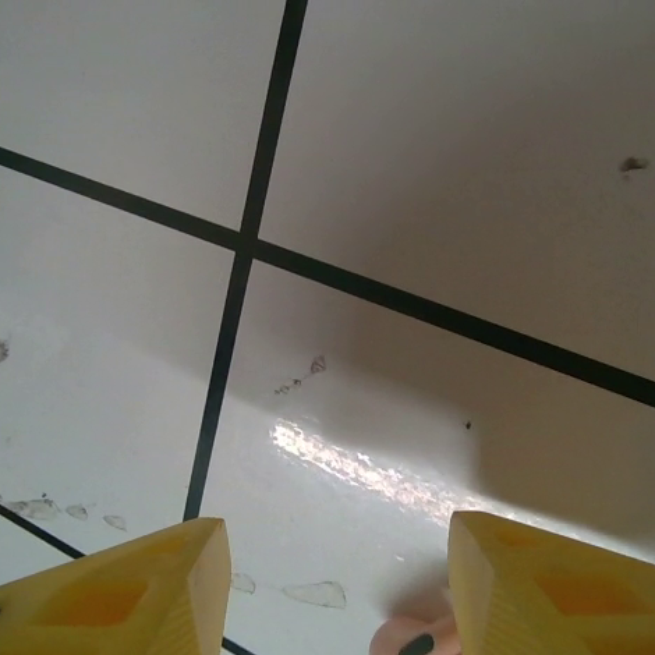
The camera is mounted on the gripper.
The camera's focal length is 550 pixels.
Operator: How much do the fingers need to go left or right to get in line with the tile at x=459, y=135, in cm?
Robot: 1.9 centimeters right.
Operator: Tell me the distance from the camera to the tile at x=459, y=135. Report lengths in cm.
Robot: 8.7 centimeters.
